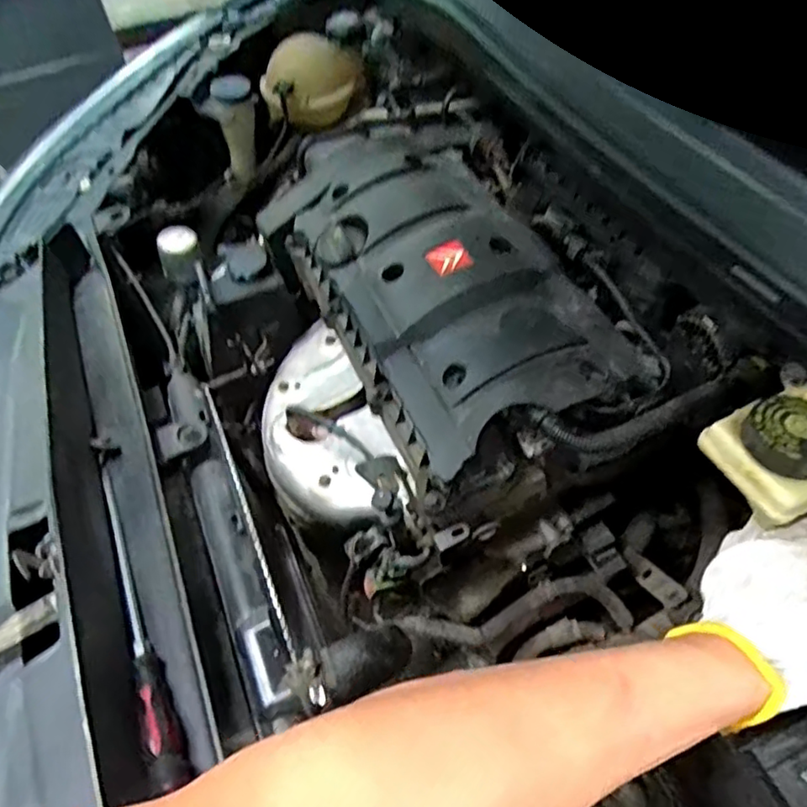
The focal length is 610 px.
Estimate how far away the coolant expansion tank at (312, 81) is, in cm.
92.7
